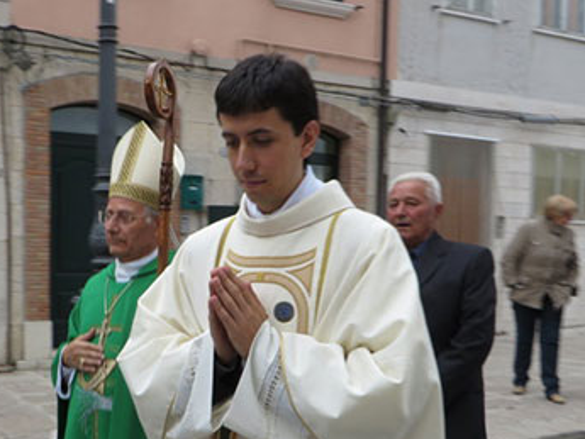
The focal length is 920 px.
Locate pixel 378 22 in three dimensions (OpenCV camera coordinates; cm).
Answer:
(115, -266, 1311)

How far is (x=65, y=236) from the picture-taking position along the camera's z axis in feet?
33.2

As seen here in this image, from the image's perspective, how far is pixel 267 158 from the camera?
2.24 m

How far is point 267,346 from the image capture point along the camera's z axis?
6.84ft

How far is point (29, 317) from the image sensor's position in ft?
31.8

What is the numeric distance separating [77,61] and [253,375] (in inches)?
342

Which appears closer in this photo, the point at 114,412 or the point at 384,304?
the point at 384,304

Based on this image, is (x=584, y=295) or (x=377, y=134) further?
(x=584, y=295)

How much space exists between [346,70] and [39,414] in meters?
6.95

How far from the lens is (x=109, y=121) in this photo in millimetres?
6305

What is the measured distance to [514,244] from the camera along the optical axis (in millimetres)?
9408

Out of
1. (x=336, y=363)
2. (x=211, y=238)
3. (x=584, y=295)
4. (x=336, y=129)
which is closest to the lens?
(x=336, y=363)

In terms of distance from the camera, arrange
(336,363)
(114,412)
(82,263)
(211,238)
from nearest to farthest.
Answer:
(336,363) < (211,238) < (114,412) < (82,263)

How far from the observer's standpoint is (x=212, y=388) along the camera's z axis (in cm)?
216

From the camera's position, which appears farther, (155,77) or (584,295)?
(584,295)

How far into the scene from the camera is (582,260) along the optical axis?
1567 cm

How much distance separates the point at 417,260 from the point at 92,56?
24.1ft

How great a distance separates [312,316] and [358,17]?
1107 cm

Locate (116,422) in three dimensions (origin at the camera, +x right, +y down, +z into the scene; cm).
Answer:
(-59, 68, 301)

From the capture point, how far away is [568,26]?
15795 mm

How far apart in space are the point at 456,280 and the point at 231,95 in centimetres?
180

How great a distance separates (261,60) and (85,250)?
331 inches

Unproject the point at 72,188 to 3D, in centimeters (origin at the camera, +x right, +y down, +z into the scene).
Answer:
(-247, -35, 1024)
